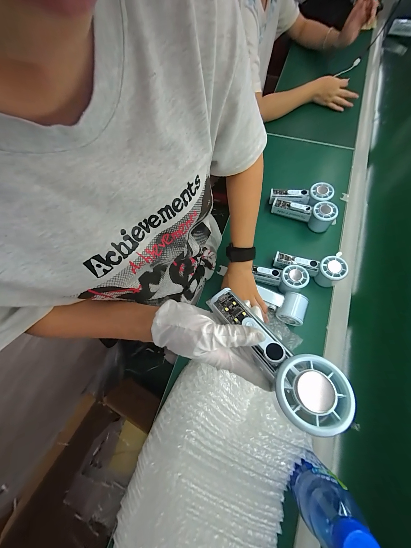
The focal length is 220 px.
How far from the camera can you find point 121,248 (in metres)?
0.202

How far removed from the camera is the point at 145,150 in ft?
0.615

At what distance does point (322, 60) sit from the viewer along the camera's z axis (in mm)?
846

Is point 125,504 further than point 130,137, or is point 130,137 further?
point 125,504

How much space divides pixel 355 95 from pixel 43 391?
1474 millimetres

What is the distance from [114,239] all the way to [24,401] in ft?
2.871

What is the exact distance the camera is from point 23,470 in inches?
33.63

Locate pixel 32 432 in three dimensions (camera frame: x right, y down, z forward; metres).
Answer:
(-0.631, 0.576, 0.789)

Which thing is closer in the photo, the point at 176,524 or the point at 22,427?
the point at 176,524

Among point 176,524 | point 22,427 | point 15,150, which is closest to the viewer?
point 15,150

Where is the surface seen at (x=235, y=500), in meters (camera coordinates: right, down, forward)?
(0.041, 0.314, 0.300)

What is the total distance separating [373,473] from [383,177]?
131.9 centimetres

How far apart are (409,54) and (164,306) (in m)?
1.387

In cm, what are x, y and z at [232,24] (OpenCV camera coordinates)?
(2.3, -21.9, 19.0)

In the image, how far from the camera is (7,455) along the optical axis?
753mm

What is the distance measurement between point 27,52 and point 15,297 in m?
0.179

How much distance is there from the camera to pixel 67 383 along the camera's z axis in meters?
0.869

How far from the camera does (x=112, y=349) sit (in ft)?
3.442

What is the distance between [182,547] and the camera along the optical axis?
28.8 centimetres

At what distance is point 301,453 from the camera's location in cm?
32.8

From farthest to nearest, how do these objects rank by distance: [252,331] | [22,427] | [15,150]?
1. [22,427]
2. [252,331]
3. [15,150]

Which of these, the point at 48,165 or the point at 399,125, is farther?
the point at 399,125

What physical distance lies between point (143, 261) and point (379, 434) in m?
0.626
